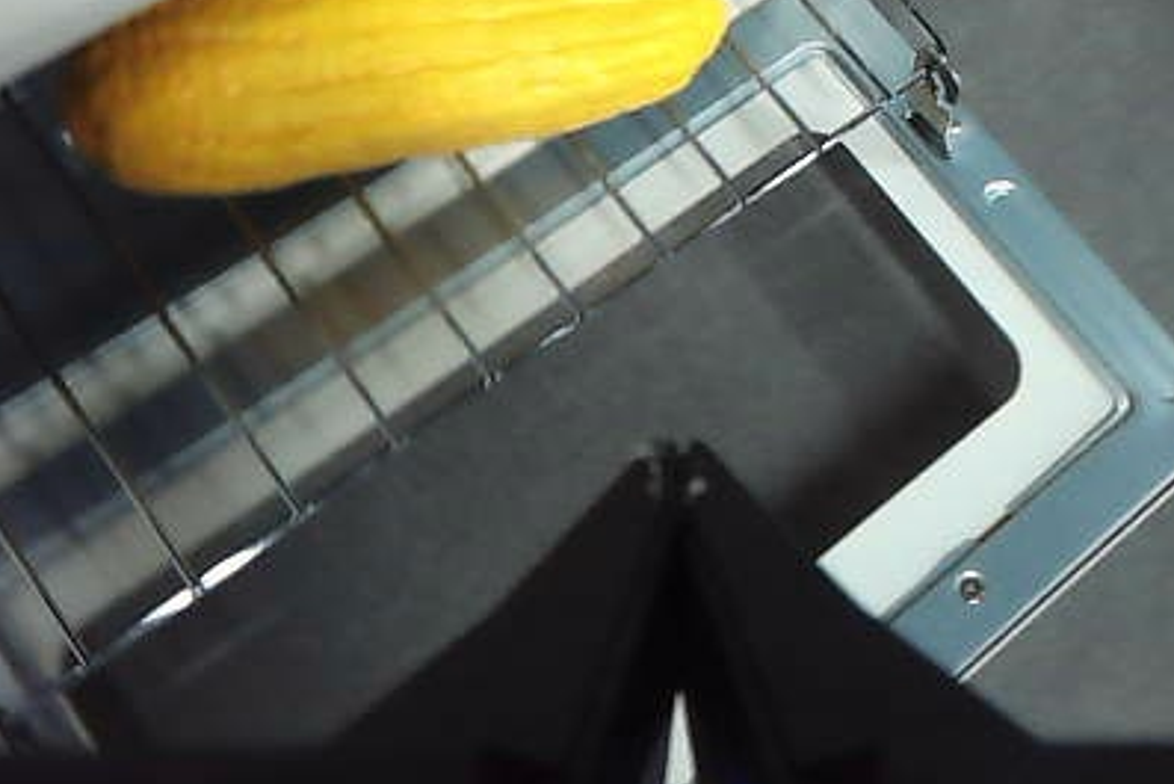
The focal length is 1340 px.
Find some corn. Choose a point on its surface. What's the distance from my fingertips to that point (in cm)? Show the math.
Where the fingertips would meet: at (686, 540), depth ≈ 12.3 cm
Corn: at (288, 81), depth ≈ 25.6 cm
Forward = object depth - fingertip depth = 25.6 - 12.3 = 13.3 cm
Right of the fingertips ≈ -7.5 cm
Down from the fingertips ≈ -5.6 cm
Distance = √(forward² + right² + down²) = √(13.3² + (-7.5)² + (-5.6)²) = 16.3 cm
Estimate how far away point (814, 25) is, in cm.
37.8
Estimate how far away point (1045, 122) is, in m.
0.410
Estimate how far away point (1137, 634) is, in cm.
35.9
